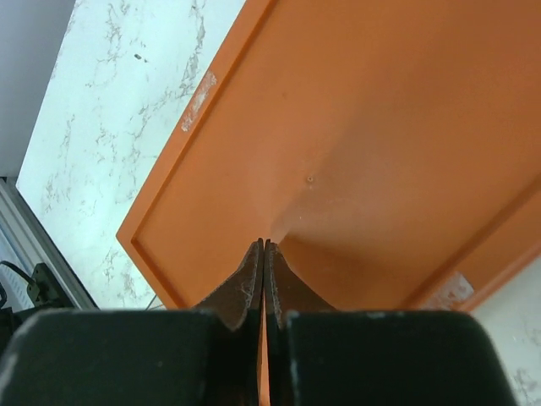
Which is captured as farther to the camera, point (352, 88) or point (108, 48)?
point (108, 48)

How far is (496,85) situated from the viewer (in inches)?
4.49

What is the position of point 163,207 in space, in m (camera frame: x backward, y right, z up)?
(-0.196, -0.063, -0.002)

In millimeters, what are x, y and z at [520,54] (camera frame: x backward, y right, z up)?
(-111, 85, 50)

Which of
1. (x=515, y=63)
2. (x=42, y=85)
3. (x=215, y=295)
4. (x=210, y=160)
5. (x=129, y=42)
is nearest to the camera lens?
(x=215, y=295)

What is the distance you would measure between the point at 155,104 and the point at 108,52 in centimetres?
12.4

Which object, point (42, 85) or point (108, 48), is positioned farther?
point (42, 85)

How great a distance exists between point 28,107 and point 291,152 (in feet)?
2.056

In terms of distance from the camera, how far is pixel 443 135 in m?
0.123

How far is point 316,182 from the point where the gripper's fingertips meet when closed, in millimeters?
38

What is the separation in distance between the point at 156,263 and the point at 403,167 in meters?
0.150

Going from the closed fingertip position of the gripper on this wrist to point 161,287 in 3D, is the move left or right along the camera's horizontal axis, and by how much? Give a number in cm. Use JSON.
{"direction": "left", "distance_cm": 6.2}

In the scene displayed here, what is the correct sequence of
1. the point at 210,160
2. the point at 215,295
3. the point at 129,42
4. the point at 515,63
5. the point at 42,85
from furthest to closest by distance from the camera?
the point at 42,85 → the point at 129,42 → the point at 210,160 → the point at 515,63 → the point at 215,295

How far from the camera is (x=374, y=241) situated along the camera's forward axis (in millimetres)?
137

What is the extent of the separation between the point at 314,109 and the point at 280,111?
1.7 centimetres

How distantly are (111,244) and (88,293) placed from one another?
101 mm

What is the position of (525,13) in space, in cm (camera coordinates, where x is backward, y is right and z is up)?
(-11.0, 8.5, 6.3)

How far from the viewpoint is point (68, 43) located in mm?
490

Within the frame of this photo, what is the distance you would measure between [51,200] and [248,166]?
1.643 ft

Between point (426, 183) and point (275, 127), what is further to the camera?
point (275, 127)

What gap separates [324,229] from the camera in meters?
0.149

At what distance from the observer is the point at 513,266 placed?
111 mm

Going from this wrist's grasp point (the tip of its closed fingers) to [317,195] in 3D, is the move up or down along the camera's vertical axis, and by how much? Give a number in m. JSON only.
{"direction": "up", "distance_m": 0.024}

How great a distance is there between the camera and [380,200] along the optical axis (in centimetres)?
13.6

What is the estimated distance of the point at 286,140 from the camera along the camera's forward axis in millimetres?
156

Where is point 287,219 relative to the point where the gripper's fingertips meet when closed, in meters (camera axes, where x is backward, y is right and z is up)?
(-0.008, 0.011, 0.013)

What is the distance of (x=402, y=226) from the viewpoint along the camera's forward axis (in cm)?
13.1
